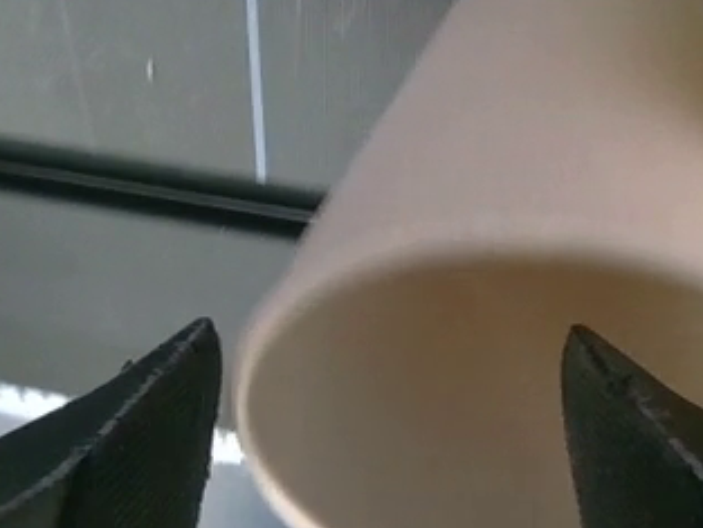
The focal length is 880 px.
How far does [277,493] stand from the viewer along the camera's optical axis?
0.444 ft

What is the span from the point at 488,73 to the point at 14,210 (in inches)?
8.74

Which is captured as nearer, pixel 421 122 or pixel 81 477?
pixel 81 477

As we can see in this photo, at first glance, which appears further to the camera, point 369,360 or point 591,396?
point 369,360

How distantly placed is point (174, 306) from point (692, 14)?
216mm

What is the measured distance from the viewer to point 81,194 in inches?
11.55

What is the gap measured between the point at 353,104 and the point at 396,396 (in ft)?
0.355

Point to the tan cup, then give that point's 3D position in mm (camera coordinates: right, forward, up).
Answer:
[580,219], at (24, 90, 5)

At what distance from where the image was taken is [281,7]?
22.6cm

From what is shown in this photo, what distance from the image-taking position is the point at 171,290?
0.308m

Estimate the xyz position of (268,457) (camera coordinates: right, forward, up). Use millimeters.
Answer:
(-12, 132, -28)

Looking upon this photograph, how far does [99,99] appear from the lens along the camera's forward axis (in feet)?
0.864

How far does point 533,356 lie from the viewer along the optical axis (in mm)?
173

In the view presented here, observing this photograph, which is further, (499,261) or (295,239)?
(295,239)

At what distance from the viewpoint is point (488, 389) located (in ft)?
0.549

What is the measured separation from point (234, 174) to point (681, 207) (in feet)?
0.626

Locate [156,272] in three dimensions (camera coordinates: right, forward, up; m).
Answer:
(-0.066, 0.304, -0.003)

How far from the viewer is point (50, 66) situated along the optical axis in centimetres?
25.9
